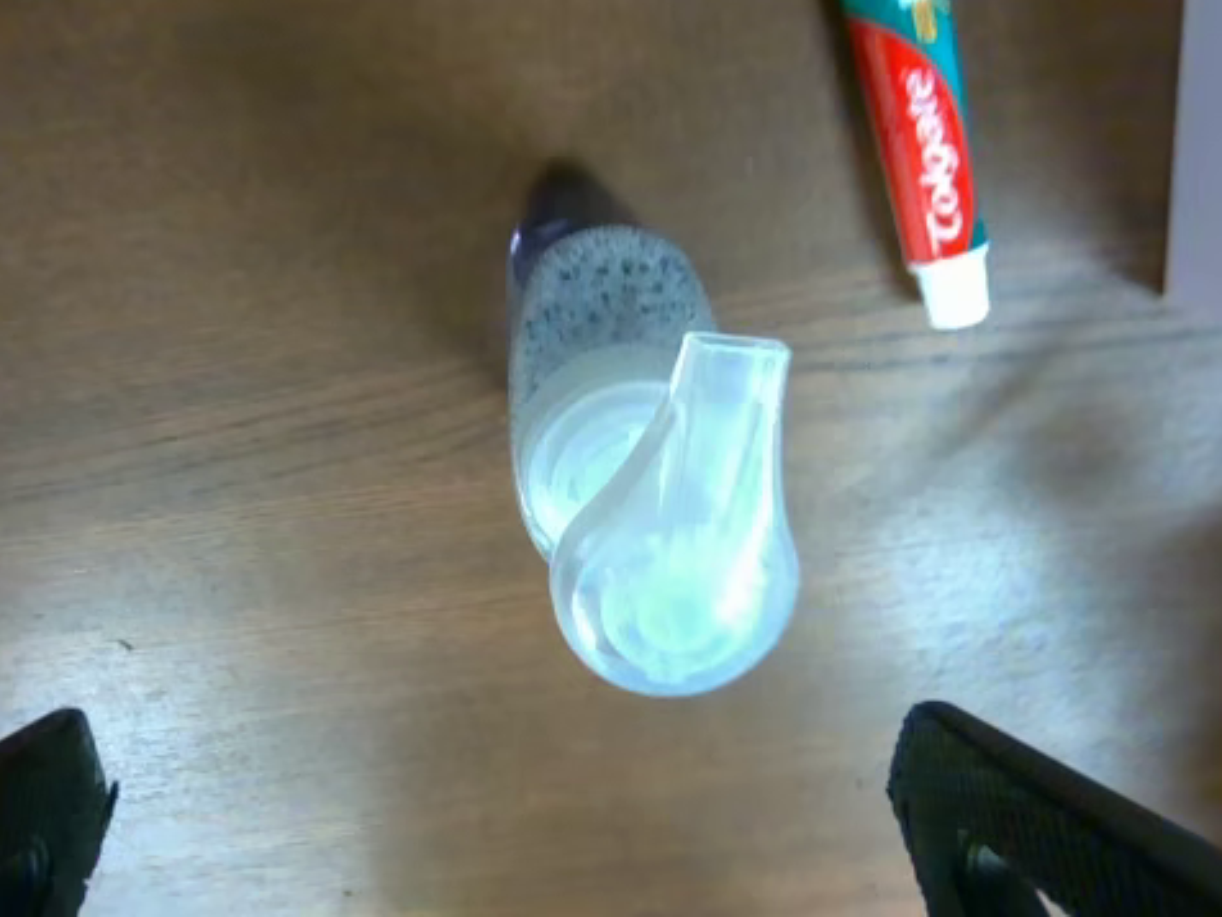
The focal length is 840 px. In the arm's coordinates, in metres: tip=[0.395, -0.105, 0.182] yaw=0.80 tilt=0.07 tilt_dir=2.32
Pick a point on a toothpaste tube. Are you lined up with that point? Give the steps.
Toothpaste tube: pixel (902, 32)
Spot straight below the gripper: (502, 486)
Gap right in the picture ≈ 0.105 m
Gap up in the picture ≈ 0.090 m
Picture right, in the arm's axes = (cos(yaw), sin(yaw)) = (cos(0.80), sin(0.80)) = (0.697, 0.717)
Picture up, in the arm's axes = (-sin(yaw), cos(yaw)) = (-0.717, 0.697)
Move = gap right × picture right + gap up × picture up = 0.105 × (0.697, 0.717) + 0.090 × (-0.717, 0.697) = (0.009, 0.138) m
New position = tip + move = (0.395, -0.105) + (0.009, 0.138) = (0.404, 0.033) m
Length of the move = √(0.009² + 0.138²) = 0.138 m
Lined up (within 0.02 m)? 0.138 ≥ 0.02, so no
